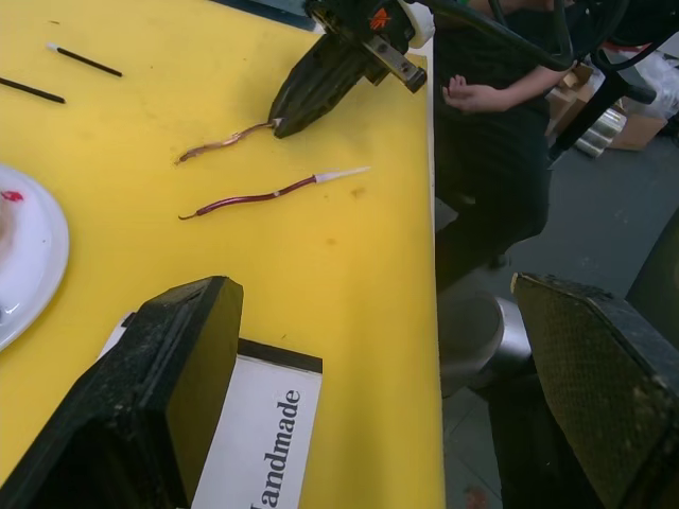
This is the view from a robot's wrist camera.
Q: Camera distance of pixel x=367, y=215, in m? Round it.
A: The camera is 0.25 m from pixel x=367, y=215.
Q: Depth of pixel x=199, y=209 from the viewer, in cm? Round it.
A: It's 22 cm away.
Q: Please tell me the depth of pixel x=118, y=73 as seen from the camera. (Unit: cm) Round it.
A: Maybe 28 cm.
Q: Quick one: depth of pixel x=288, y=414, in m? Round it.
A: Looks like 0.17 m.
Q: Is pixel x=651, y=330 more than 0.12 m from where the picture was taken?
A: No
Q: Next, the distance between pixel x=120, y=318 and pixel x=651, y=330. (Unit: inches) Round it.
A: roughly 7 in
